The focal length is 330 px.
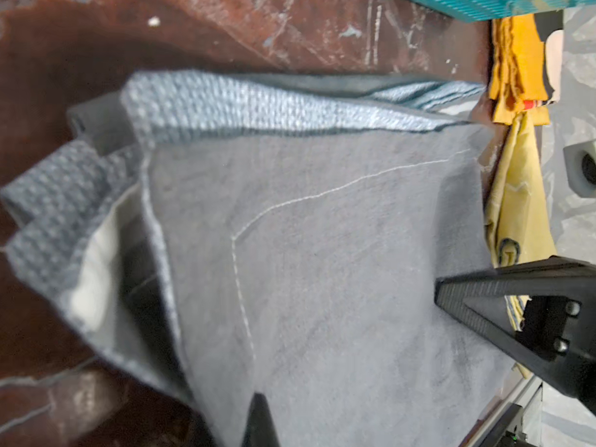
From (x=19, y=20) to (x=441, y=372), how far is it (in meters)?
0.251

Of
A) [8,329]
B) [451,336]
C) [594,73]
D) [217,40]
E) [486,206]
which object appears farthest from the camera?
[594,73]

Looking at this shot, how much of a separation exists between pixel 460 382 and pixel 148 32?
0.250m

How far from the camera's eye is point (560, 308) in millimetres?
224

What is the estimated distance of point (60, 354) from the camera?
0.076 meters

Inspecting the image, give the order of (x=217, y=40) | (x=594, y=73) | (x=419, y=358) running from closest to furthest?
(x=217, y=40) < (x=419, y=358) < (x=594, y=73)

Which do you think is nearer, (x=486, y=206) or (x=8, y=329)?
(x=8, y=329)

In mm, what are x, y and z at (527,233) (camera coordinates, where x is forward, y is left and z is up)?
(424, -247, -11)

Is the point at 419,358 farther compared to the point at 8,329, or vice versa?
the point at 419,358

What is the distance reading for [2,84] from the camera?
2.56 inches

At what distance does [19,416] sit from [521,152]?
492mm

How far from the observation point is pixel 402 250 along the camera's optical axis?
19.9 centimetres

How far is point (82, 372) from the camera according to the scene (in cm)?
8.0

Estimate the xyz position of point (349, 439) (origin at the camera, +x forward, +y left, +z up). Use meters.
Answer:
(0.144, -0.020, -0.084)

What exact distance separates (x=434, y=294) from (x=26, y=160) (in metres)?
0.225

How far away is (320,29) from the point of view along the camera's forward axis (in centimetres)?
15.8

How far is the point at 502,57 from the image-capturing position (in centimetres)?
38.3

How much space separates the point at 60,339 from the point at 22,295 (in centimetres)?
1.5

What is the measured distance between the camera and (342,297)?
0.458 ft

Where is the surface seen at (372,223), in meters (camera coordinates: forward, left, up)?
(0.171, -0.034, 0.000)

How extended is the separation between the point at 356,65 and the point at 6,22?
0.507 ft

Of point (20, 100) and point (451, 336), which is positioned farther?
point (451, 336)

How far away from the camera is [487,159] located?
0.383 m
